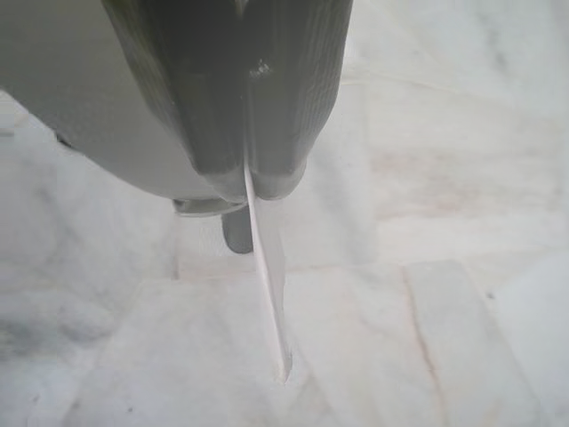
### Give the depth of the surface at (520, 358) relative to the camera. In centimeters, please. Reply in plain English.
The distance between the camera and the surface at (520, 358) comes out to 63.0 centimeters.

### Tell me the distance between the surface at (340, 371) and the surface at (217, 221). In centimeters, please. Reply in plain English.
The 3D distance between the surface at (340, 371) and the surface at (217, 221) comes to 33.6 centimeters.

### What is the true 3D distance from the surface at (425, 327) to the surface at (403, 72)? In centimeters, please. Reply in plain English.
Going straight from the surface at (425, 327) to the surface at (403, 72) covers 45.0 centimeters.

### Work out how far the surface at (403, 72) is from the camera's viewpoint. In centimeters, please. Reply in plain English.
Along the camera's viewing axis, the surface at (403, 72) is 63.3 centimeters out.

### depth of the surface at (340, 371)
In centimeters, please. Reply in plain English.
The range from the camera to the surface at (340, 371) is 62.3 centimeters.

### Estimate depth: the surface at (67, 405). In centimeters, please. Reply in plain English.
Along the camera's viewing axis, the surface at (67, 405) is 61.8 centimeters out.

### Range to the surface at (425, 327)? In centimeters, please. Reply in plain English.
The depth of the surface at (425, 327) is 62.7 centimeters.

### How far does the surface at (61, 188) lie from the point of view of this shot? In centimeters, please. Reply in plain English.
The distance between the camera and the surface at (61, 188) comes out to 61.9 centimeters.

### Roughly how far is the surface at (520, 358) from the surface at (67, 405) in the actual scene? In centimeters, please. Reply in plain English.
Going straight from the surface at (520, 358) to the surface at (67, 405) covers 79.6 centimeters.

